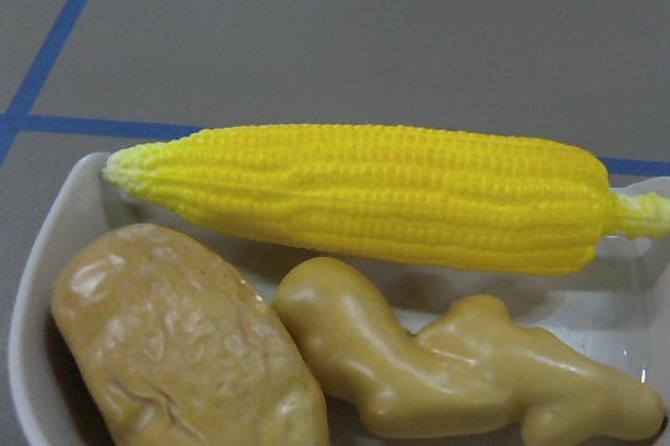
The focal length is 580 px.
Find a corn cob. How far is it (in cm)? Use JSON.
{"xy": [465, 200], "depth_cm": 18.9}
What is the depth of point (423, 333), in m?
0.187
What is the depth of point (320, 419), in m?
0.155
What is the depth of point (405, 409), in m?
0.170
